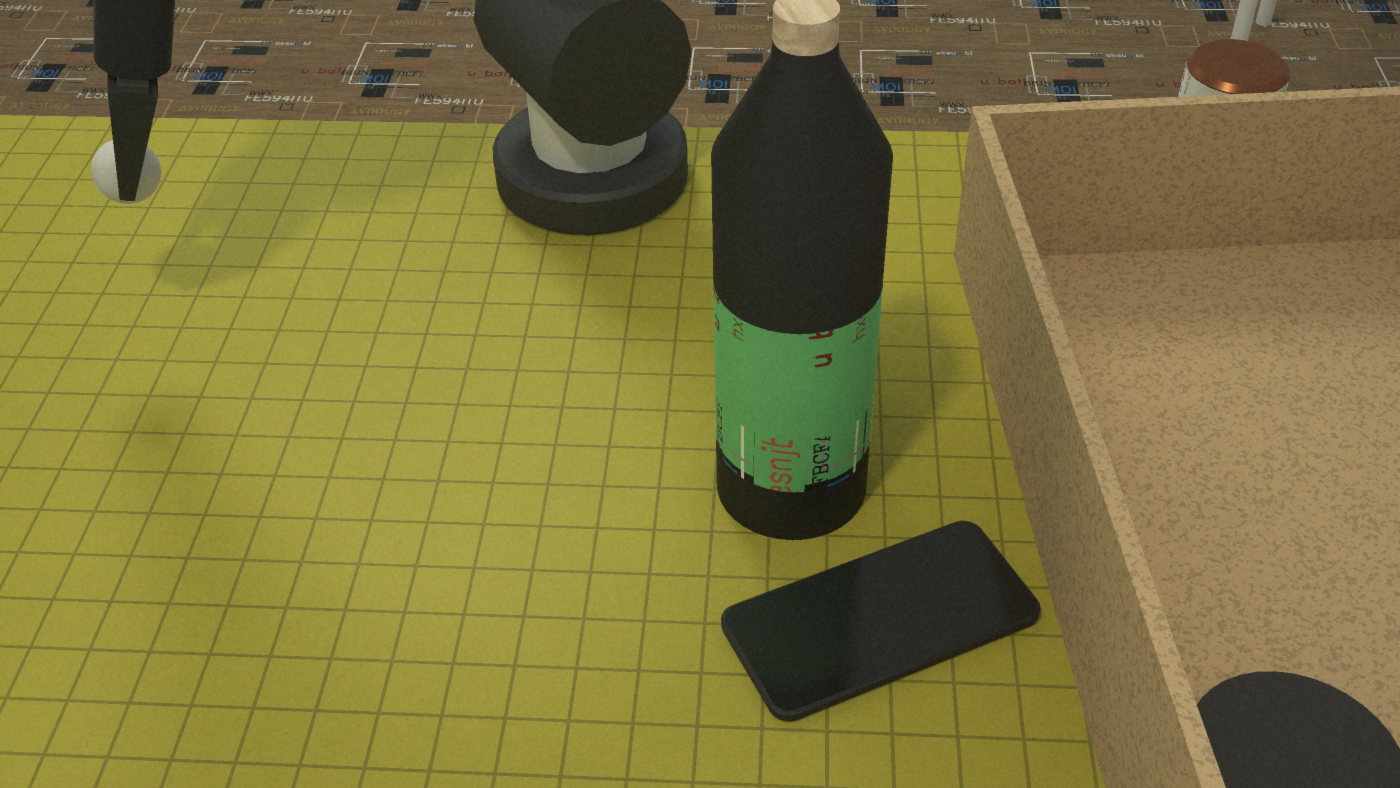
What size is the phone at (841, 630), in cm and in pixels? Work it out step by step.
Real size ~ 16.1 cm
Edges: (746, 669), (1009, 564)
Size in pixels = sqrt((1009 - 746)**2 + (669 - 564)**2) = 283 px
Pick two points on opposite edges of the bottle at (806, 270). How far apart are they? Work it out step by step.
Real size ~ 8.5 cm
Edges: (713, 270), (883, 270)
Size in pixels = 883 - 713 = 170 px
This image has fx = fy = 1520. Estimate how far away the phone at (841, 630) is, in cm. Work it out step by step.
Distance from the camera = focal length * real size / size in pixels = 1520 * 16.1 / 283 = 86.5 cm
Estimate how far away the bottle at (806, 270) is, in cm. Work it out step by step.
Distance from the camera = focal length * real size / size in pixels = 1520 * 8.5 / 170 = 76.0 cm
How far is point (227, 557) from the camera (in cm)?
86.0
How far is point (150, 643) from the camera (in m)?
0.817
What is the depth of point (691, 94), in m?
2.778
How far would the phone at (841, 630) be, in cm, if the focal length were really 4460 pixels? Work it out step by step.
Distance from the camera = focal length * real size / size in pixels = 4460 * 16.1 / 283 = 253.7 cm
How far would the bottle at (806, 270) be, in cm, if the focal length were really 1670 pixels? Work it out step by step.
Distance from the camera = focal length * real size / size in pixels = 1670 * 8.5 / 170 = 83.5 cm
